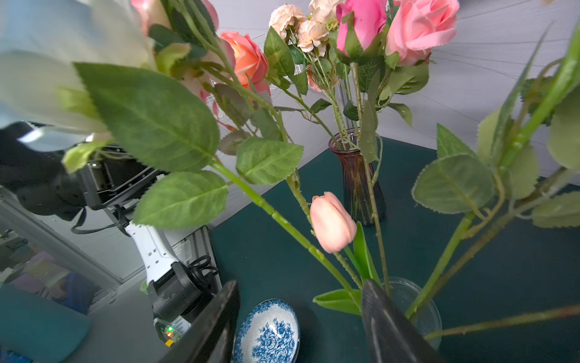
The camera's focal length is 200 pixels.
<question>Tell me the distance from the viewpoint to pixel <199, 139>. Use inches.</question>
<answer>4.1 inches or so.</answer>
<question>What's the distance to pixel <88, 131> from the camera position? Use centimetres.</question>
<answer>9.2 centimetres.</answer>
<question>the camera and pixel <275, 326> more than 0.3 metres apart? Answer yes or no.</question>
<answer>yes</answer>
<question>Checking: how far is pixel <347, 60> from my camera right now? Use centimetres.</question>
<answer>I'd estimate 20.8 centimetres.</answer>
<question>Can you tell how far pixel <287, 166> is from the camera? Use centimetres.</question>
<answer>13.2 centimetres or so.</answer>
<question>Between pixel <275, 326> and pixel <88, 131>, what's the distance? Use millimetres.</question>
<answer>416 millimetres</answer>
